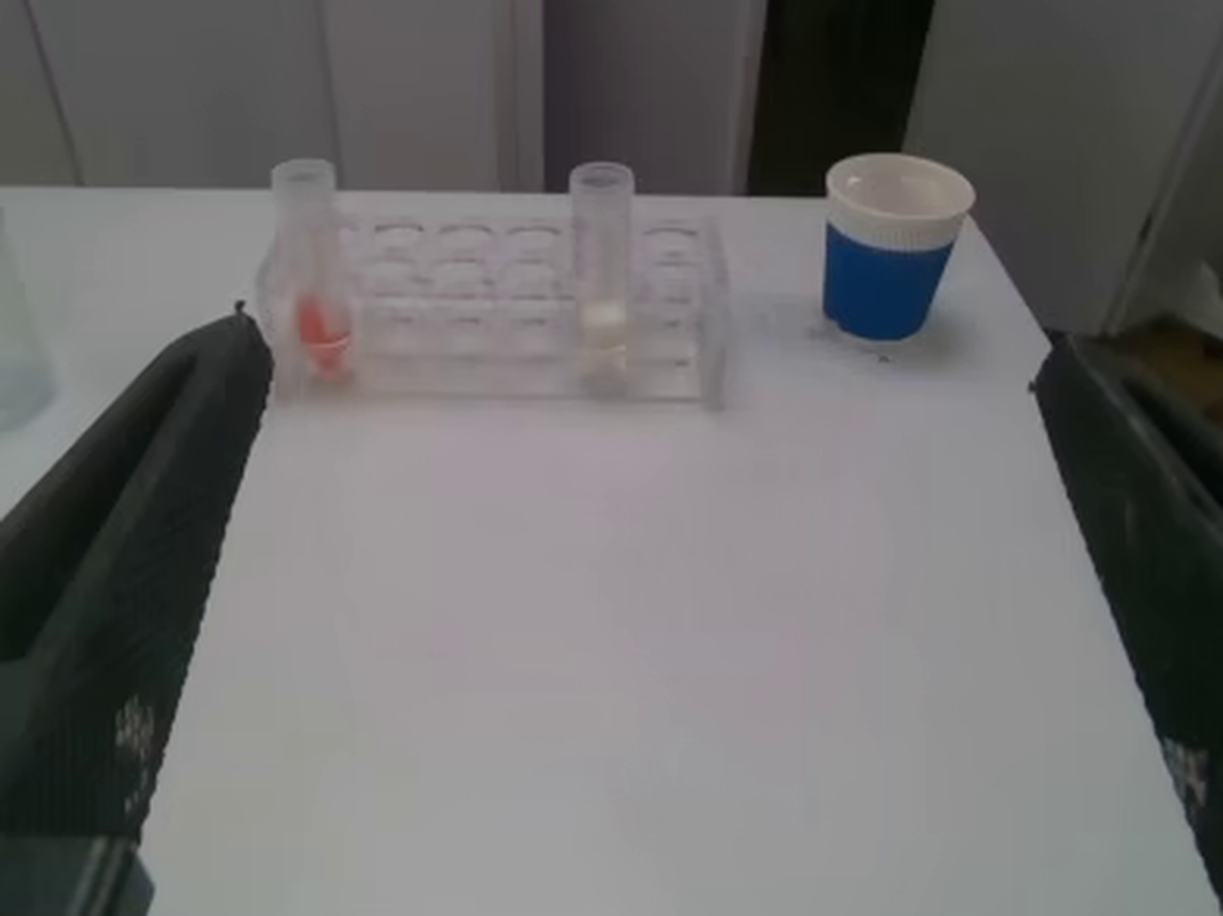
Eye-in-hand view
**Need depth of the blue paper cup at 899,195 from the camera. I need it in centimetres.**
about 55.8 centimetres

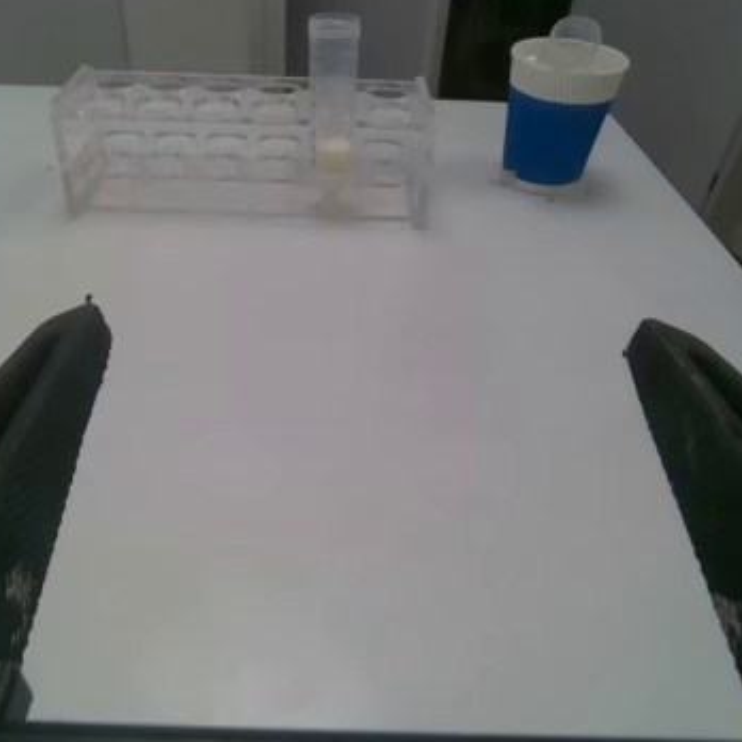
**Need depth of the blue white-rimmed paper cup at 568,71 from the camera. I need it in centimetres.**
about 44.3 centimetres

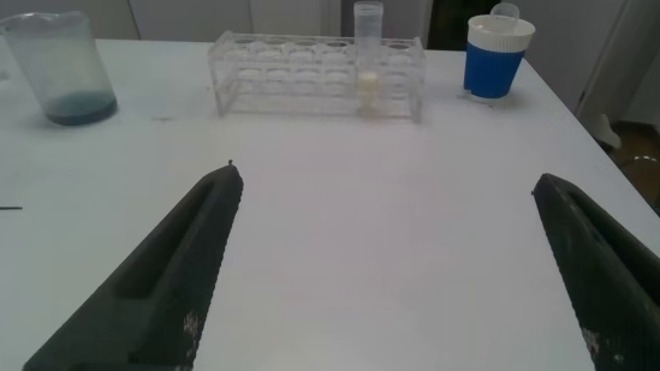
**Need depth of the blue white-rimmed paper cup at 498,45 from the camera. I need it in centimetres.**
about 45.0 centimetres

